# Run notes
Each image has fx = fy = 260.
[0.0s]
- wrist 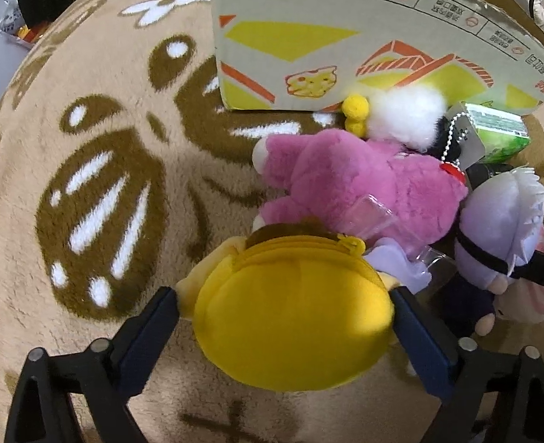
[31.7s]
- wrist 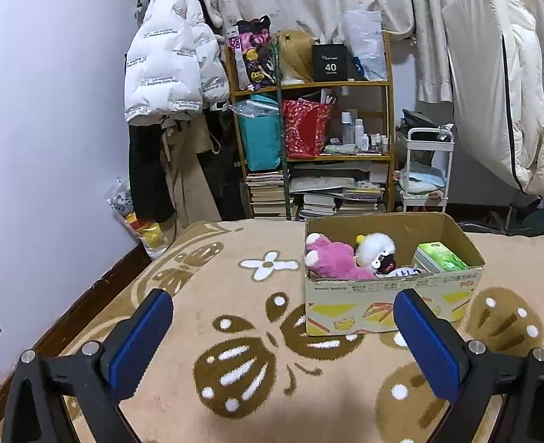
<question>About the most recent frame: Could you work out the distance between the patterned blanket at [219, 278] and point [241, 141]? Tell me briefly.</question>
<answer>Somewhere around 80.4 cm.</answer>
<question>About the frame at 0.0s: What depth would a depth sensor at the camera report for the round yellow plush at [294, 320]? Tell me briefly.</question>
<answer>8.7 cm, roughly.</answer>
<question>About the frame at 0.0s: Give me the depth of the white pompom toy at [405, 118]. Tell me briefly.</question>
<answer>The white pompom toy at [405, 118] sits about 12.0 cm away.</answer>
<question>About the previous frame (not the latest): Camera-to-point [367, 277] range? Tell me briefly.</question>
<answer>About 8.8 cm from the camera.</answer>
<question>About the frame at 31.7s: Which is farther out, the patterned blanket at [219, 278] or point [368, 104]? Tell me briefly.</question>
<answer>point [368, 104]</answer>
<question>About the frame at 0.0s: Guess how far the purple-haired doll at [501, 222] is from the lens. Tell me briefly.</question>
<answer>8.5 cm.</answer>
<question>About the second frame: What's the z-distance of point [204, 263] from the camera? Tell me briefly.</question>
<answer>Maybe 54.2 cm.</answer>
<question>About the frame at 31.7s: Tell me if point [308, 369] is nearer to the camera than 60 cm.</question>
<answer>Yes.</answer>
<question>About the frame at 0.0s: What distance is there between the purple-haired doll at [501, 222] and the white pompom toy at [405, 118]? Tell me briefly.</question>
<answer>About 7.3 cm, straight-line.</answer>
